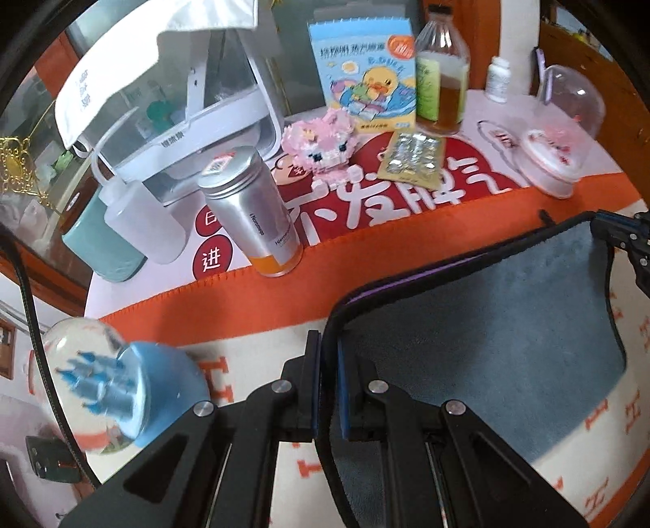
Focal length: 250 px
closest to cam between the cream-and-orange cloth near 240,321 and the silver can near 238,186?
The silver can.
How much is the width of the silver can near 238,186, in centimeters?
4.8 centimeters wide.
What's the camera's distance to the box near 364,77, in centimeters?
Roughly 23.4 centimeters from the viewpoint.
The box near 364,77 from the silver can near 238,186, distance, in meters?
Roughly 0.230 meters in a straight line.
